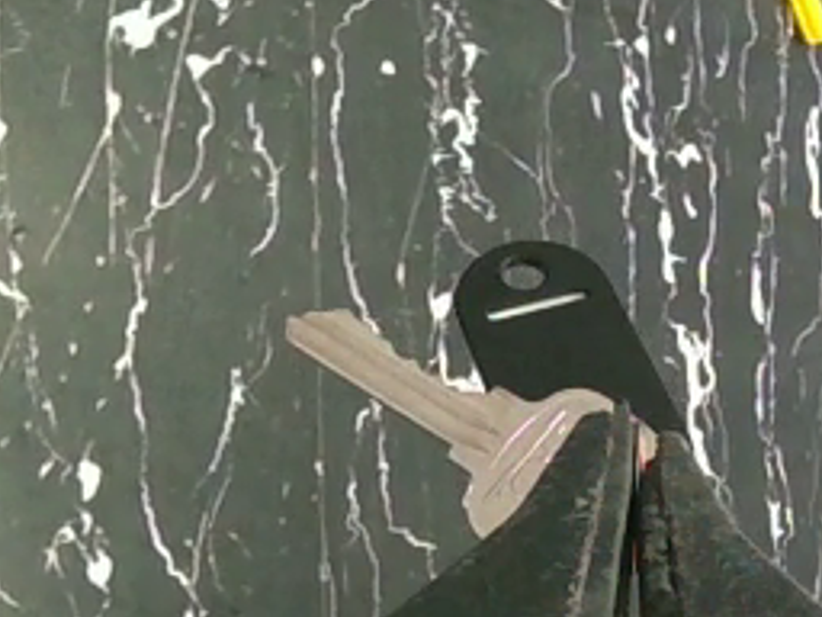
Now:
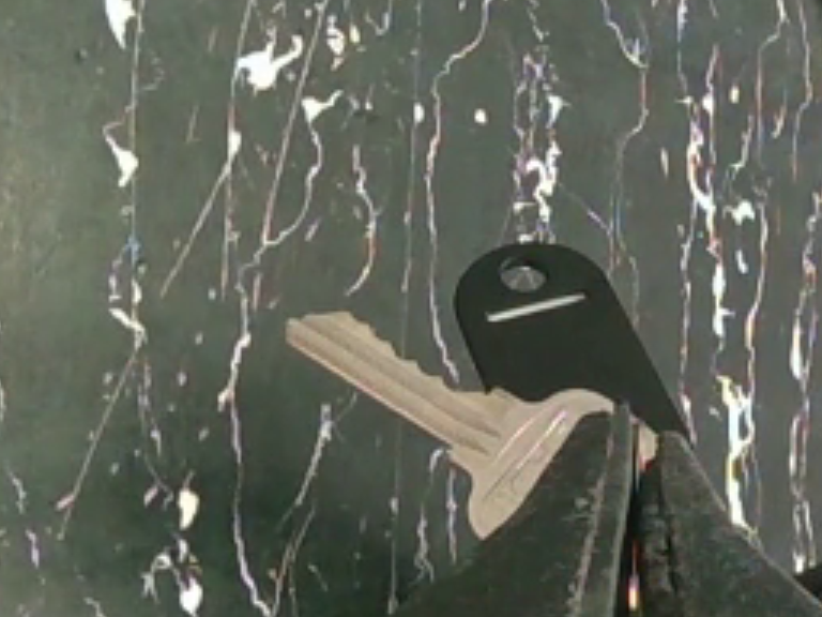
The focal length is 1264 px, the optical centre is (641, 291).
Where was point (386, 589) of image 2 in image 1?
[317, 554]
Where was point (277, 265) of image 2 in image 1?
[171, 228]
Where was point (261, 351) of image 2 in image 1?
[159, 317]
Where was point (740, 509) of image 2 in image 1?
[705, 458]
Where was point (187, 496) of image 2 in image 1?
[88, 467]
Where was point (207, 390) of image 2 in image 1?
[101, 359]
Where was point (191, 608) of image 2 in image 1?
[100, 582]
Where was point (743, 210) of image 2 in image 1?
[688, 153]
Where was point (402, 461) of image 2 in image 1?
[325, 423]
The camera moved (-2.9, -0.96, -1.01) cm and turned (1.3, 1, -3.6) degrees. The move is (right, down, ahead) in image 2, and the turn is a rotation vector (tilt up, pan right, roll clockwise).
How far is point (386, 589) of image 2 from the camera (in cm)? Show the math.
In image 1: (317, 554)
Lens distortion: small
Without the rotation = (317, 554) rotated by (-1.3, -1, 3.6) degrees = (275, 564)
Disparity in x = 275 − 386 = -111 px
Pixels from centre = 275 − 641 = -366 px
Depth = (focal length × move right − pixels from centre × move ahead) ÷ disparity = (1264 × (-2.9) − (-366) × (-1.01)) ÷ (-111) = (-3665.6 − 369.66) ÷ (-111) = -4035.26 ÷ (-111) = 36.4 cm
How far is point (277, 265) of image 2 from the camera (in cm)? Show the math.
In image 1: (171, 228)
Lens distortion: small
Without the rotation = (171, 228) rotated by (-1.3, -1, 3.6) degrees = (150, 226)
Disparity in x = 150 − 277 = -127 px
Pixels from centre = 150 − 641 = -491 px
Depth = (focal length × move right − pixels from centre × move ahead) ÷ disparity = (1264 × (-2.9) − (-491) × (-1.01)) ÷ (-127) = (-3665.6 − 495.91) ÷ (-127) = -4161.51 ÷ (-127) = 32.8 cm
